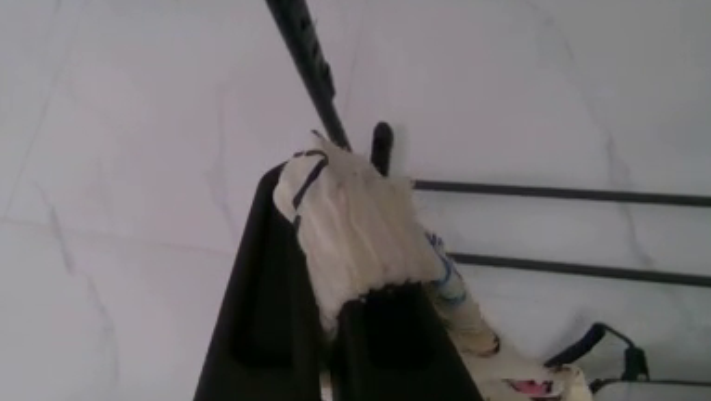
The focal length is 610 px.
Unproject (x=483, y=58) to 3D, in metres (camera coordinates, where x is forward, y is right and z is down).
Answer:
(1.317, 0.261, -0.298)

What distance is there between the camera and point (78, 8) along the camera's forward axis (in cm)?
155.3

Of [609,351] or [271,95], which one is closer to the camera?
[609,351]

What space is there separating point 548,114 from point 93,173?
3.303ft

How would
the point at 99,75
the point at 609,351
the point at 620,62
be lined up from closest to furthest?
the point at 609,351
the point at 620,62
the point at 99,75

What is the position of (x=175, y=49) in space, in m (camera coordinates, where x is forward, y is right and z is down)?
(1.453, -0.452, -0.380)

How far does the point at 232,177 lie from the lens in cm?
130.5

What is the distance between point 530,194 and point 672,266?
257 millimetres

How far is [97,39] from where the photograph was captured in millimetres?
1504

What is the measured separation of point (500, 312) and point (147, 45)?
3.419ft

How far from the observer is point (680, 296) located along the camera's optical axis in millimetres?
1102

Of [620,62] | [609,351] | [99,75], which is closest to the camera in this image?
[609,351]

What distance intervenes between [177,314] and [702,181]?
1010mm

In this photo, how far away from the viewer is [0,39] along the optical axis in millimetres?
1557

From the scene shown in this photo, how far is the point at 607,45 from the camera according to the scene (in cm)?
128.6

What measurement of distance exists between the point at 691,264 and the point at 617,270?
11.4 cm

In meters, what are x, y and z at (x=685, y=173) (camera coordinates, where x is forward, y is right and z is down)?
(1.175, 0.579, -0.048)

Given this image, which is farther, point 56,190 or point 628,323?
point 56,190

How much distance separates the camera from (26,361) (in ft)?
3.979

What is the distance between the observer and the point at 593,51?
128.6 cm

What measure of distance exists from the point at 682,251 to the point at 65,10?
1.547 m

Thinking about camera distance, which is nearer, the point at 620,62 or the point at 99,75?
the point at 620,62

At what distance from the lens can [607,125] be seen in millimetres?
1228
